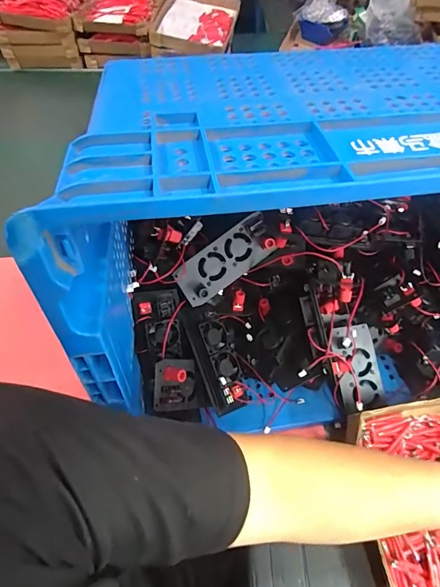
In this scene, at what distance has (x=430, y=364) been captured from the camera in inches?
20.39

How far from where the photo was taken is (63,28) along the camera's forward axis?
1101 millimetres

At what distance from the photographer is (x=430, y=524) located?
0.358m

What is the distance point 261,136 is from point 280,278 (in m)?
0.270

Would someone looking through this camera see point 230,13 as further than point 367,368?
Yes

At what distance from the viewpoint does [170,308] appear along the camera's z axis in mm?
482

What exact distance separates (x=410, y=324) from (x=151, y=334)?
1.200ft

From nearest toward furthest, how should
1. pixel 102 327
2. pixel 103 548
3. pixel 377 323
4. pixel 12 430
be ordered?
pixel 12 430
pixel 103 548
pixel 102 327
pixel 377 323

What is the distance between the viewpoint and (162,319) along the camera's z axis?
1.570 feet

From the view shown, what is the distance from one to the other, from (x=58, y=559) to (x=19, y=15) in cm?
140.4

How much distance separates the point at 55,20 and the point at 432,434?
1392 millimetres

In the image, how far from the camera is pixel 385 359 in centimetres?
58.5

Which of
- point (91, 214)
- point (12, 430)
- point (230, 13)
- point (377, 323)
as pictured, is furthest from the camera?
point (230, 13)

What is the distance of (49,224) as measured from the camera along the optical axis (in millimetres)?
220

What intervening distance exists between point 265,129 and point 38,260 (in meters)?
0.190

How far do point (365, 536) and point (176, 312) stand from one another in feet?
0.949

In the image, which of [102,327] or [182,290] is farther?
[182,290]

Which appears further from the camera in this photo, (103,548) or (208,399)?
(208,399)

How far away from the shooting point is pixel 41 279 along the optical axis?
0.843ft

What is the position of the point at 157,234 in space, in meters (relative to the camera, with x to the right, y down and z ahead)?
(-0.072, -0.073, 0.451)

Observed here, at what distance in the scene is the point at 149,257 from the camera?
456mm

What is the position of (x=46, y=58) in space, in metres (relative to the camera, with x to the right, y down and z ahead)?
(-0.548, -0.754, 1.171)

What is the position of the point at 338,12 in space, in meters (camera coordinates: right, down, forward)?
(0.393, -0.937, 1.189)
